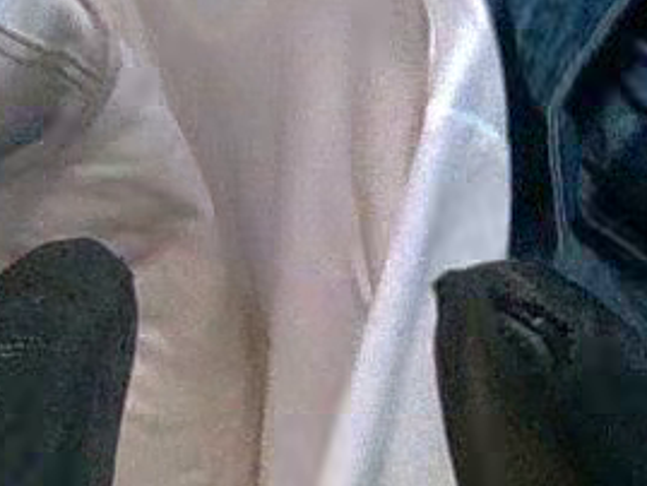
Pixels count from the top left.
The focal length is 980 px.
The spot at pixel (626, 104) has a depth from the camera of 31.4cm.
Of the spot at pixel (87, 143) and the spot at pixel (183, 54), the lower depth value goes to the spot at pixel (87, 143).
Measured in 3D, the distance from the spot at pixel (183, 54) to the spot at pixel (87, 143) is 10.5cm.
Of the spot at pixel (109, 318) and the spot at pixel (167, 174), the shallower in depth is the spot at pixel (109, 318).
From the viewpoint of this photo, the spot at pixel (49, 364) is 7.3cm away.
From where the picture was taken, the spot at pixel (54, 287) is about 8.5cm away.
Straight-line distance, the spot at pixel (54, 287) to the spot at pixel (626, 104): 26.1cm.
